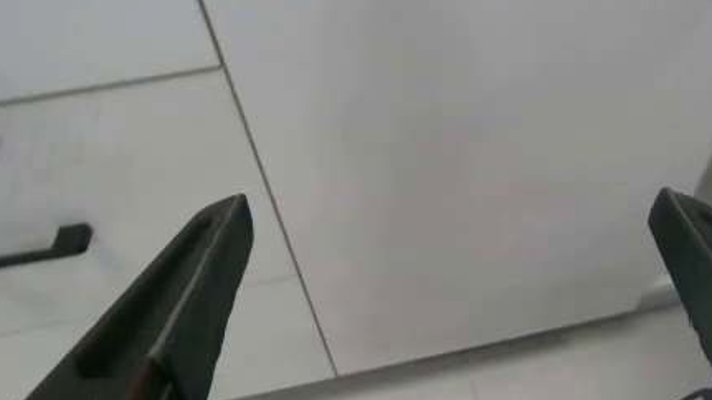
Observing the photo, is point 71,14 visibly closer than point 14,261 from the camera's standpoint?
Yes

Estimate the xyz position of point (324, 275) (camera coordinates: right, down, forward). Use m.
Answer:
(-0.026, 0.066, 0.472)

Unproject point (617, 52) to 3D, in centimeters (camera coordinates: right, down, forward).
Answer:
(17.1, -9.7, 34.3)

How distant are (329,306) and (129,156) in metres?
0.234

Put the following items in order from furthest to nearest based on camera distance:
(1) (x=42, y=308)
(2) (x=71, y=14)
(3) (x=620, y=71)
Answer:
(1) (x=42, y=308) → (3) (x=620, y=71) → (2) (x=71, y=14)

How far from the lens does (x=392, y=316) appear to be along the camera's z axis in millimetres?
542

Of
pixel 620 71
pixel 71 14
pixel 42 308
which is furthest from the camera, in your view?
pixel 42 308

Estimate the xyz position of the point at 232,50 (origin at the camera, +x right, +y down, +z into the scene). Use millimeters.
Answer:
(-66, -80, 308)

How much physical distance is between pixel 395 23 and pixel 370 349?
38.0 cm

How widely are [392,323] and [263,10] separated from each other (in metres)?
0.351

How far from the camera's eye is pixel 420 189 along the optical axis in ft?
1.350

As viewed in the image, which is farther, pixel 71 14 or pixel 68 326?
pixel 68 326

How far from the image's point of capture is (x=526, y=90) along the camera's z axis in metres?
0.356

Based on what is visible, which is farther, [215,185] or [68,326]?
[68,326]

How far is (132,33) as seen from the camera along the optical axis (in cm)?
29.4

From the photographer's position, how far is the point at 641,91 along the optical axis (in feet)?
1.219

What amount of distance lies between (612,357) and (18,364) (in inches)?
26.69

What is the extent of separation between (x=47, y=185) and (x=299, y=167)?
6.16 inches

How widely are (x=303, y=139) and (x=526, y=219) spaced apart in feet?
0.700

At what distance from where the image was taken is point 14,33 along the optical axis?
0.945ft

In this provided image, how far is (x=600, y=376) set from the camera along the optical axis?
0.679 metres

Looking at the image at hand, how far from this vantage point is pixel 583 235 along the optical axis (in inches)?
19.40

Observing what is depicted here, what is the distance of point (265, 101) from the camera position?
0.335 metres
